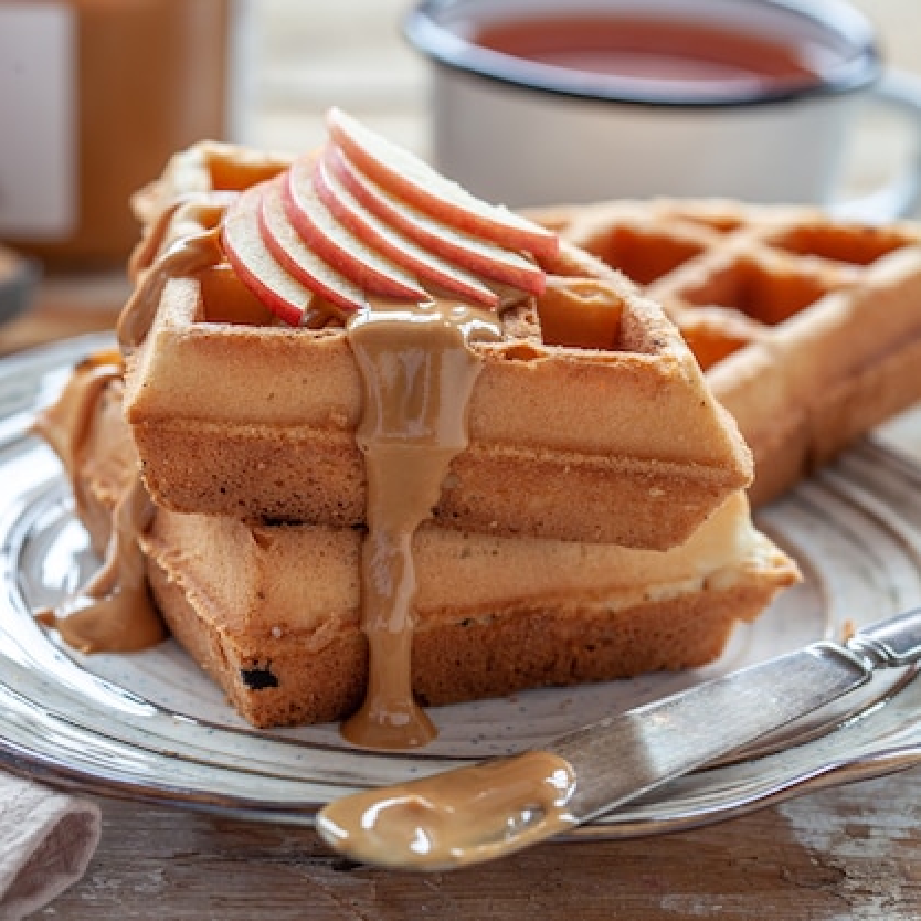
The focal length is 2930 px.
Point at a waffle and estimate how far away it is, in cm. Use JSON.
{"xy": [458, 608], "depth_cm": 47.3}
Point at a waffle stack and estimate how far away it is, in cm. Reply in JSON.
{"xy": [511, 515], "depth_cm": 46.1}
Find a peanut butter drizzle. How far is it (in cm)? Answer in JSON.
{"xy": [73, 425], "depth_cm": 51.6}
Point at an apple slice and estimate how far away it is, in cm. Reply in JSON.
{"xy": [433, 188], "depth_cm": 47.3}
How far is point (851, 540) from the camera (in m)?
0.537
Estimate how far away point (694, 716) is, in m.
0.453
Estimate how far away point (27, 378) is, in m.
0.581
